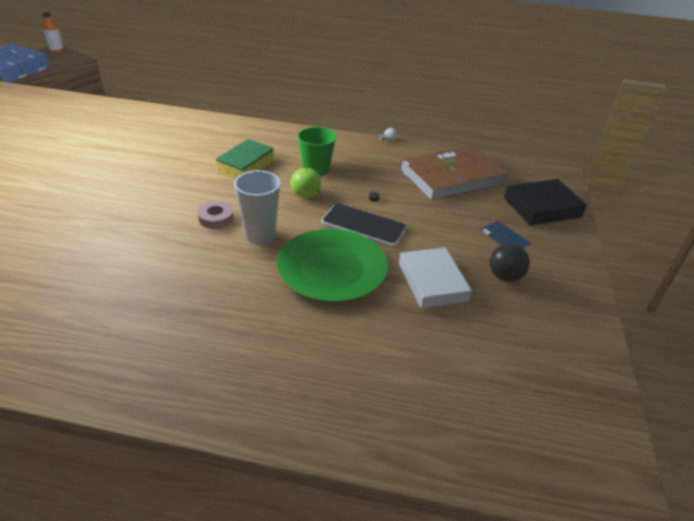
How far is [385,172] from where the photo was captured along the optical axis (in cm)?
121.5

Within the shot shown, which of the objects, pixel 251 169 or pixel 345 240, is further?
pixel 251 169

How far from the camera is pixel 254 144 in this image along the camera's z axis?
3.965 ft

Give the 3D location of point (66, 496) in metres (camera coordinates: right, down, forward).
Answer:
(-0.674, 0.567, 1.330)

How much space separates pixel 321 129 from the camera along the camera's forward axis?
1183 mm

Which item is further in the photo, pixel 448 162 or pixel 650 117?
pixel 650 117

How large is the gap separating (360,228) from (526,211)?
334 millimetres

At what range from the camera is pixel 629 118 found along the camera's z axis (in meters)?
2.31

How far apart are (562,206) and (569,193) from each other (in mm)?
58

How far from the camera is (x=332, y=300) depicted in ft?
2.87

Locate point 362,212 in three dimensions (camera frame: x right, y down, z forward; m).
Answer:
(0.031, -0.094, 1.078)

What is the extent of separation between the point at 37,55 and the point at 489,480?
2353 mm

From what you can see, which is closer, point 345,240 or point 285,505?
point 345,240

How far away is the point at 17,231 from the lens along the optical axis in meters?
0.99

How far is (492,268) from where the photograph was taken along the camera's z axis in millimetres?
934

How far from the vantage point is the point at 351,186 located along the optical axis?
116.3 centimetres

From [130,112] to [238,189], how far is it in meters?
0.62

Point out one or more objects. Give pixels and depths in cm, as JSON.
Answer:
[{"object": "box", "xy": [434, 277], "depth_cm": 91.6}, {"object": "ball", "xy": [509, 262], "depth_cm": 91.1}, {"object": "sponge", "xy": [244, 159], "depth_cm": 116.0}, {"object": "cup", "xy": [317, 153], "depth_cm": 113.7}]
